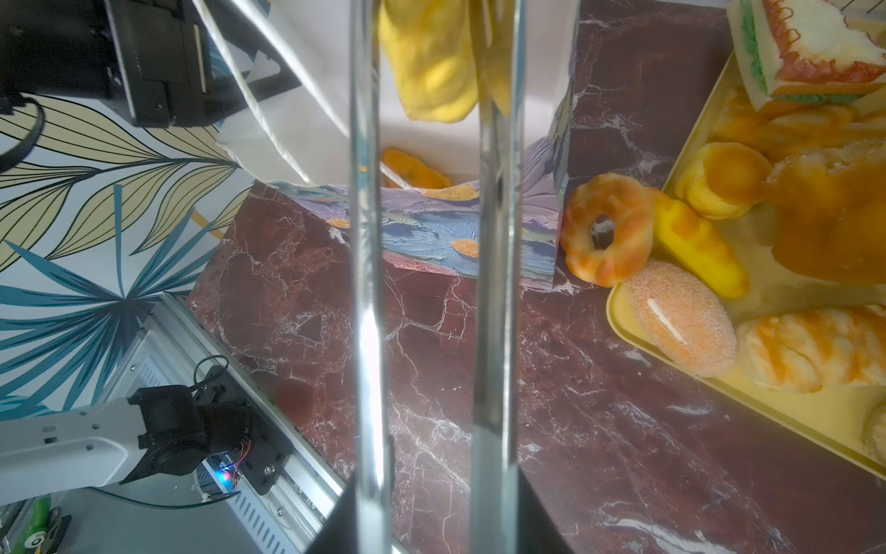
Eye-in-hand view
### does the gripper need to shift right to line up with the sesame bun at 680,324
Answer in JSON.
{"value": true}

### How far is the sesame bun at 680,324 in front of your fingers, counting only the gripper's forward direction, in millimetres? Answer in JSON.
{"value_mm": 167}

